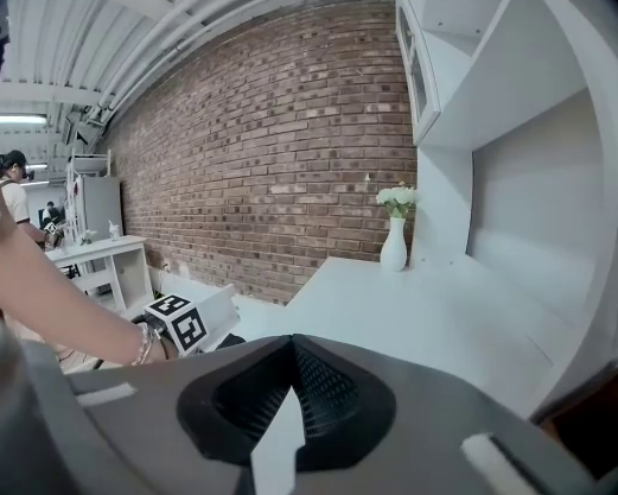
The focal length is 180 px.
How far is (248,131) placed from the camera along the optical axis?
0.94 m

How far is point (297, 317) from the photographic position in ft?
1.30

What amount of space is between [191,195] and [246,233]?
1.939ft

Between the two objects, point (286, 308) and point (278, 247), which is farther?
point (278, 247)

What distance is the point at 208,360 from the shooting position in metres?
0.07

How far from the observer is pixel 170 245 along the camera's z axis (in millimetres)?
1384

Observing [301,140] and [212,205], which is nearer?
[301,140]

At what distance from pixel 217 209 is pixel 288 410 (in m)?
1.21

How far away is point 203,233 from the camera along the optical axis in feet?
3.98

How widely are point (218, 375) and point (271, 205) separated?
3.308ft

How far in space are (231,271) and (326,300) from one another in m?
0.94

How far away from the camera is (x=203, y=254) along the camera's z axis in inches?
49.51

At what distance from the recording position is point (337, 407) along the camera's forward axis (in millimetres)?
64

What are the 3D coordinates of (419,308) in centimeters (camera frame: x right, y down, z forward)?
(29.2, 15.8, 42.3)

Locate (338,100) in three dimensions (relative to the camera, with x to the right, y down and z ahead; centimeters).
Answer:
(16.3, -75.4, 76.8)

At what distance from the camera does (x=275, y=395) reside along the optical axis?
0.281 feet

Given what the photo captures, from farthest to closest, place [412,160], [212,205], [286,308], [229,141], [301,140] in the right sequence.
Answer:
[212,205] > [229,141] > [301,140] > [412,160] > [286,308]

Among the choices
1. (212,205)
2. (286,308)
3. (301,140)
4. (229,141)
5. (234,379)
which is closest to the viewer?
(234,379)

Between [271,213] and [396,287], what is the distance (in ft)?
2.51

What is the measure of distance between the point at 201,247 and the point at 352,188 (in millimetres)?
1164

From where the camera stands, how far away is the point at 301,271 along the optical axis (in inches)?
40.65

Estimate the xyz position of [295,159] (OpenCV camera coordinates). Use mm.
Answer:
(-66, -472, 905)

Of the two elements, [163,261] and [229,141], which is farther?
[163,261]
